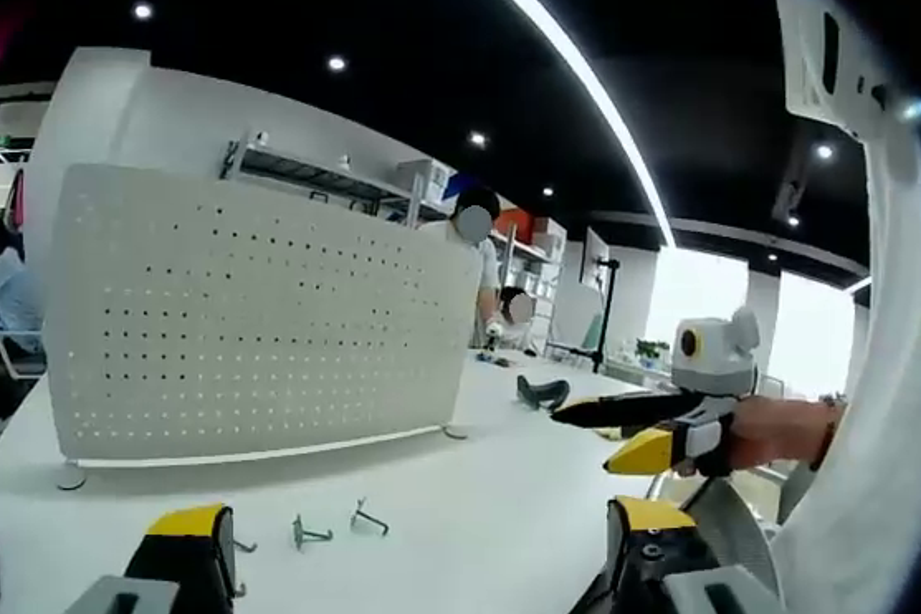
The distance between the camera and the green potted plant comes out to 343.4 cm.
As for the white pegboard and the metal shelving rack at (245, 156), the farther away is the metal shelving rack.
